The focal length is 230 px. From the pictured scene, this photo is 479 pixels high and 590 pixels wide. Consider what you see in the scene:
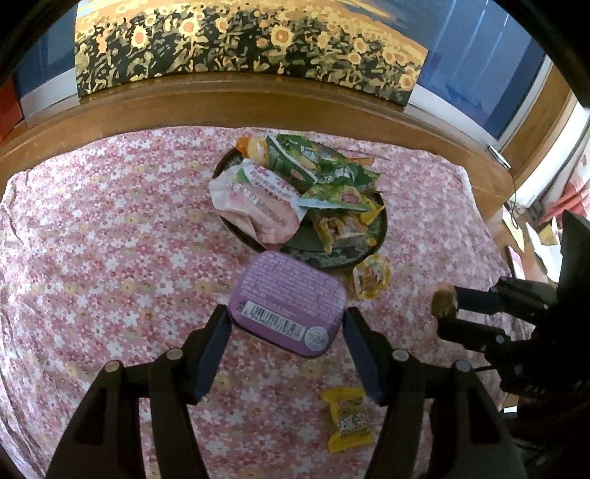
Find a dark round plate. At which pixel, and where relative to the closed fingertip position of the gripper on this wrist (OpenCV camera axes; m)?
(380, 236), offset (0.090, -0.049, 0.073)

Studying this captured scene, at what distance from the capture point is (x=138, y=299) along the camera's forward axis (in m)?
0.137

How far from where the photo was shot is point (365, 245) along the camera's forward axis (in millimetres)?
194

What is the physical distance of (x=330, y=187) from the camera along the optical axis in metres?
0.166

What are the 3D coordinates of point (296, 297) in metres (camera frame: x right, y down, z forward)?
(0.005, 0.024, 0.114)

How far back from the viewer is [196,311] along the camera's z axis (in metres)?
0.145

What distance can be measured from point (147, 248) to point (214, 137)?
0.148 meters

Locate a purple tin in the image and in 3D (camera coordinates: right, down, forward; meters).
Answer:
(286, 304), at (0.000, 0.027, 0.111)

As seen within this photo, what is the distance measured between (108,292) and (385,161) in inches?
13.72

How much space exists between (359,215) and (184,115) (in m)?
0.221

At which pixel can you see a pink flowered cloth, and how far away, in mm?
(111, 258), 147 mm

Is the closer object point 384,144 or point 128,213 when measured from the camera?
point 128,213

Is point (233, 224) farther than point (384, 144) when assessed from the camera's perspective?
No

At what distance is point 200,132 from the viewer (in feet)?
0.723

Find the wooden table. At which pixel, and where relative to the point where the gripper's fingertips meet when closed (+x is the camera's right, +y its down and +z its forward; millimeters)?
(221, 107), offset (-73, -198, 81)

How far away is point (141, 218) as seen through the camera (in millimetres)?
171

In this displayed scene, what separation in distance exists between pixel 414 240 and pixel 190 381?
0.250 m

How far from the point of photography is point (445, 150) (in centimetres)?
30.8

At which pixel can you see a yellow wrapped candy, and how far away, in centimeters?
[347,418], 11.2 centimeters

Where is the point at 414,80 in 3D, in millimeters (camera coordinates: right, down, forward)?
(201, -268, 236)

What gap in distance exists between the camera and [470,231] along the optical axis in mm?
272
